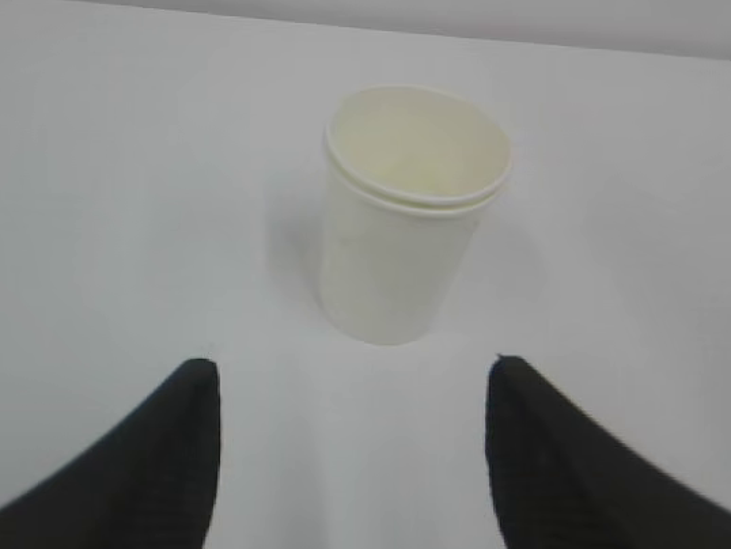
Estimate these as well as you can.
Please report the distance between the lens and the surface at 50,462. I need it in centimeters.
Approx. 21.9 centimeters.

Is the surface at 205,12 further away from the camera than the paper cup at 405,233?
Yes.

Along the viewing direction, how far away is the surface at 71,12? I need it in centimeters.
Approx. 43.2 centimeters.

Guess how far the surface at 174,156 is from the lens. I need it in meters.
Approx. 0.342 meters.

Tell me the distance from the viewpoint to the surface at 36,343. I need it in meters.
Approx. 0.249 meters.

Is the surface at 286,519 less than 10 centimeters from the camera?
No.

